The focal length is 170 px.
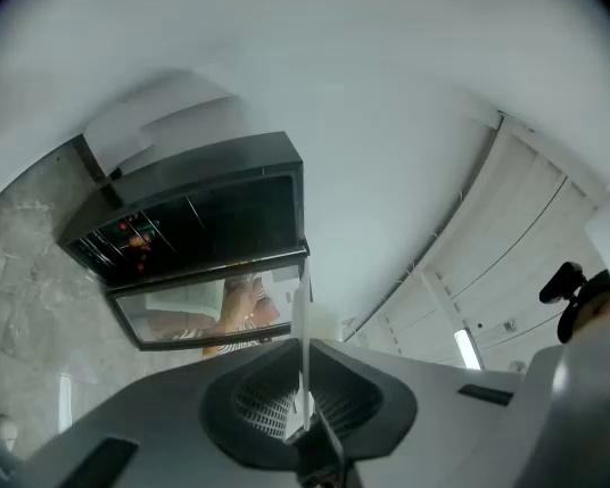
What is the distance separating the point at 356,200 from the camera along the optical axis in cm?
123.5

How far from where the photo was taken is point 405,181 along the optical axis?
118.8 cm

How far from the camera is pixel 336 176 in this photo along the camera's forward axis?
104.7 cm

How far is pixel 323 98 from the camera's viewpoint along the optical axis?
2.239ft

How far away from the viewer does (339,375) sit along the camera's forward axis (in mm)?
70

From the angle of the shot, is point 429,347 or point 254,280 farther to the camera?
point 429,347

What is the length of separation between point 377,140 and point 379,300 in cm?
314.7

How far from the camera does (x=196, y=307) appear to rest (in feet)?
2.249

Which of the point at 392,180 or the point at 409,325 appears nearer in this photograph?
the point at 392,180

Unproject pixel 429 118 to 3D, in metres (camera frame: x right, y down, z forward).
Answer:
(0.784, -0.818, 0.825)

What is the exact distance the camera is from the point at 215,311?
73.3 cm

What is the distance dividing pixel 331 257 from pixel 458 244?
1591 mm

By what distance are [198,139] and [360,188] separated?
1009mm

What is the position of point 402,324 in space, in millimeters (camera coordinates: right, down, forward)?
(1938, 1589, 2916)

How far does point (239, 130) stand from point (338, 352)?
91.6 centimetres

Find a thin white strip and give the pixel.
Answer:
(302,307)

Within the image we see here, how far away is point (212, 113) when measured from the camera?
0.601 metres

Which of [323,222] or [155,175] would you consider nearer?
[155,175]
